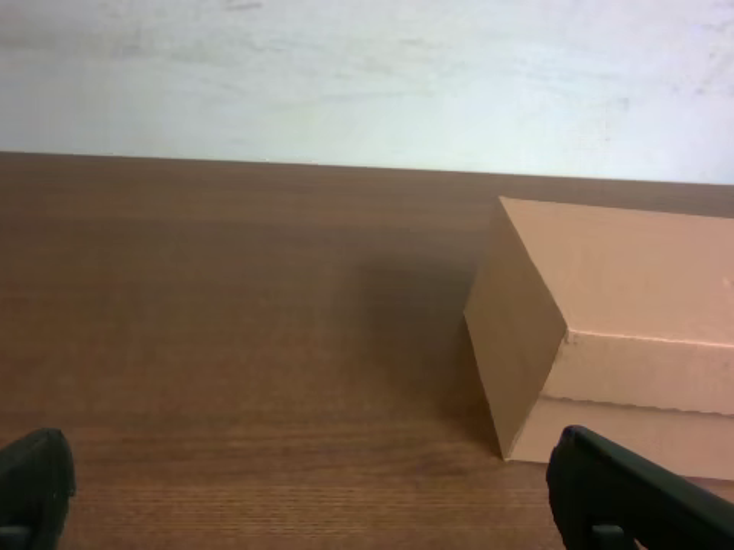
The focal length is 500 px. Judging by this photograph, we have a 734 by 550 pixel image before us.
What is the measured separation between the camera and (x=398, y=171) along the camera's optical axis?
2.021 feet

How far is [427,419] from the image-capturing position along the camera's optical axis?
0.31m

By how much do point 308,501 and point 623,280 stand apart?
20.3cm

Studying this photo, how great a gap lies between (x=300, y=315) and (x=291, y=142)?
0.962 feet

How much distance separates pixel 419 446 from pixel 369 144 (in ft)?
1.34

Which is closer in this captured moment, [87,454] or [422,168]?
[87,454]

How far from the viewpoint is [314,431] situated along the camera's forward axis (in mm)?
292

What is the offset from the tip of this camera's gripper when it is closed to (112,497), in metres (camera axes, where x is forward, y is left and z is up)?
(0.146, 0.120, -0.080)

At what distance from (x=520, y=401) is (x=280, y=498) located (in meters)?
0.14

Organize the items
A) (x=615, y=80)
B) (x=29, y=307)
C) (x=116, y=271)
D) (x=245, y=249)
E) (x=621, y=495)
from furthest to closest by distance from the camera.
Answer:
(x=615, y=80) > (x=245, y=249) > (x=116, y=271) > (x=29, y=307) > (x=621, y=495)

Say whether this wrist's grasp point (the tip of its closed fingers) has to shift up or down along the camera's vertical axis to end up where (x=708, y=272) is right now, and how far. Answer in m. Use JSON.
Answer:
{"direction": "up", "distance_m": 0.035}

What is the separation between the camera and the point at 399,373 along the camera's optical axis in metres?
0.34

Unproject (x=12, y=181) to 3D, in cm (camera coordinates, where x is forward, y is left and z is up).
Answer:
(49.2, 37.7, 10.1)

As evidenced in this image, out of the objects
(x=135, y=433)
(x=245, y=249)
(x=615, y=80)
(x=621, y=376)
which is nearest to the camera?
(x=621, y=376)

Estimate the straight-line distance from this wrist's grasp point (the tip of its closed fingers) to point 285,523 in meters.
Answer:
0.18

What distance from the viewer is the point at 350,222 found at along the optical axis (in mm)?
502

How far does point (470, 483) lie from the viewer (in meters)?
0.28

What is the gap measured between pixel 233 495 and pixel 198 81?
45.6 centimetres

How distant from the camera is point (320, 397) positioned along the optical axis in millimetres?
313

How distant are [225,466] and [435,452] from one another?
11.9 centimetres

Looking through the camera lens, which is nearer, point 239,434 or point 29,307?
point 239,434

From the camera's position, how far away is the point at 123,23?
0.50m

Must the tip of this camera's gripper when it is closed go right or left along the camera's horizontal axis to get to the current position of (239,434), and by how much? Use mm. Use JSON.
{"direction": "left", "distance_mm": 64}

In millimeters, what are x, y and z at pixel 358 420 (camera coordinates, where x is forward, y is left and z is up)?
(303, 6, -89)

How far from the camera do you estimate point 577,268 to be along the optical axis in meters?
0.28

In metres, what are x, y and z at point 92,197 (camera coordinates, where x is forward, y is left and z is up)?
(0.482, 0.281, 0.079)

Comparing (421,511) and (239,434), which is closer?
(421,511)
